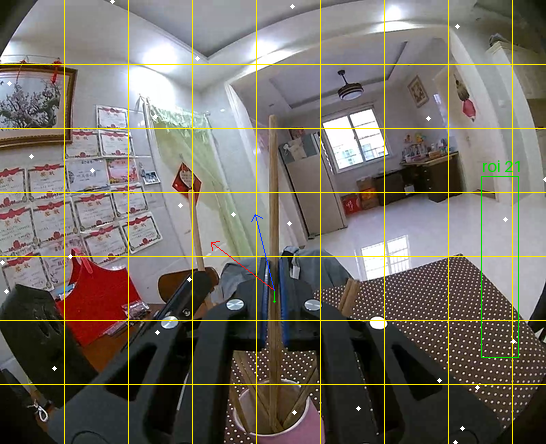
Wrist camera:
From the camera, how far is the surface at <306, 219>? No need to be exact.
3.6 m
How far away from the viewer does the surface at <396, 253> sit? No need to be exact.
2.0 m
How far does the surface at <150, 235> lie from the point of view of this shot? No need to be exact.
1.2 m
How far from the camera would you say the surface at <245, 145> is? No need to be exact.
2.1 m
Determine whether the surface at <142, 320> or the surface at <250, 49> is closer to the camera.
The surface at <142, 320>
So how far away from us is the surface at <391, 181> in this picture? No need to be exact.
3.7 m
